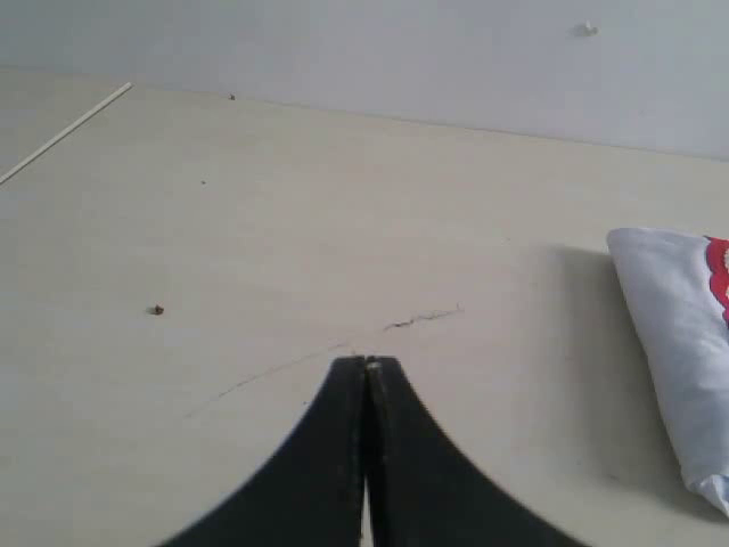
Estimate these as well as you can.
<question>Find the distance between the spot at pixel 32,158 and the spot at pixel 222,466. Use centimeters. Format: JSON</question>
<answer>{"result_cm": 39.5}</answer>
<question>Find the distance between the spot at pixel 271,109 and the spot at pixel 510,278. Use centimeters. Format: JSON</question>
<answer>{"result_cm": 37.7}</answer>
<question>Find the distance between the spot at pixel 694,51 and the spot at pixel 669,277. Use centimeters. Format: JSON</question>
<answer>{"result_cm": 33.5}</answer>
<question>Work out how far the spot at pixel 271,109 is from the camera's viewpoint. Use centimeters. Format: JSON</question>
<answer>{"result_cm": 67.2}</answer>
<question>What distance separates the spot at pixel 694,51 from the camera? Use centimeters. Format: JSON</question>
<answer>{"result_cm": 58.8}</answer>
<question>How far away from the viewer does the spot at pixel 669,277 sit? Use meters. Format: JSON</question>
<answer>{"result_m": 0.381}</answer>
